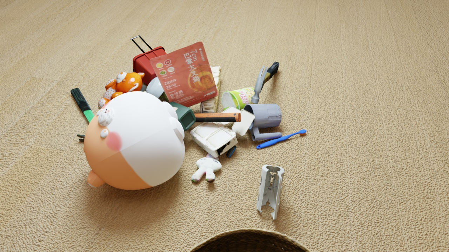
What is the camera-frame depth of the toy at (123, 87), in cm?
114.4
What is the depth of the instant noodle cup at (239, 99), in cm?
113.4
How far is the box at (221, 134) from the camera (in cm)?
101.8
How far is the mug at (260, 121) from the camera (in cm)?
105.4
